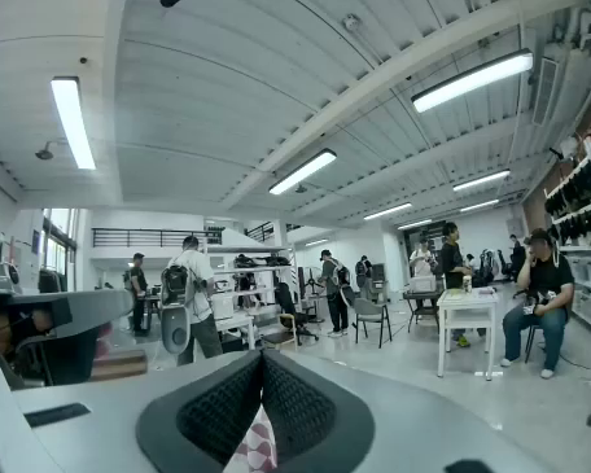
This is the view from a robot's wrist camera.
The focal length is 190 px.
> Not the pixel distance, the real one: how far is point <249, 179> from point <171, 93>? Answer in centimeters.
Roughly 173.1 centimeters.
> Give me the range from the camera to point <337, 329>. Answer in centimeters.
Maybe 376.8 centimeters.
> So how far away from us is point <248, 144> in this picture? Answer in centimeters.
Roughly 230.3 centimeters.
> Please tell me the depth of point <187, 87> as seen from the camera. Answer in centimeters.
I'd estimate 131.9 centimeters.
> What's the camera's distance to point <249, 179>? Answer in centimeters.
297.0 centimeters from the camera.
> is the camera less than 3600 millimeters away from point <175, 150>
yes
